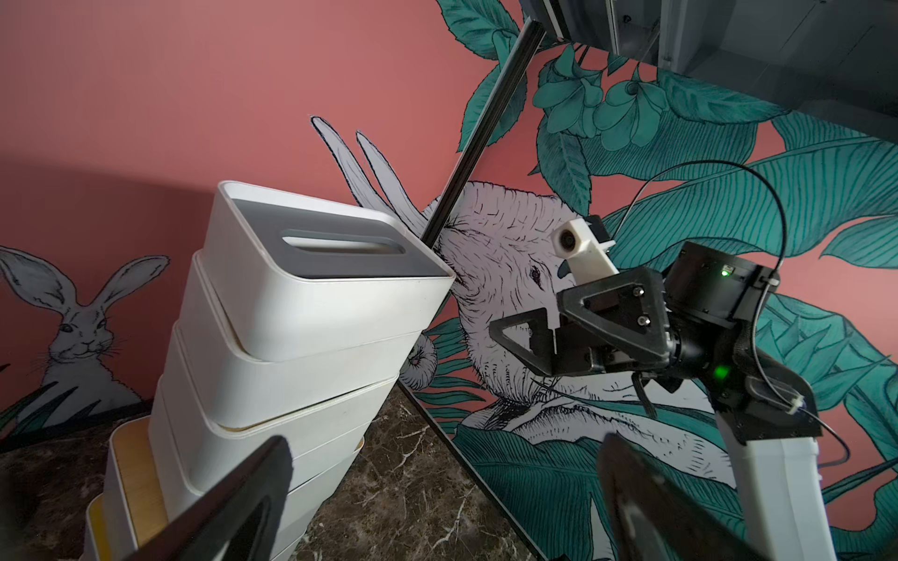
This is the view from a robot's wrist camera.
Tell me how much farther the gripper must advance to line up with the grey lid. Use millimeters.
204 mm.
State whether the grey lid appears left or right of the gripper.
Left.
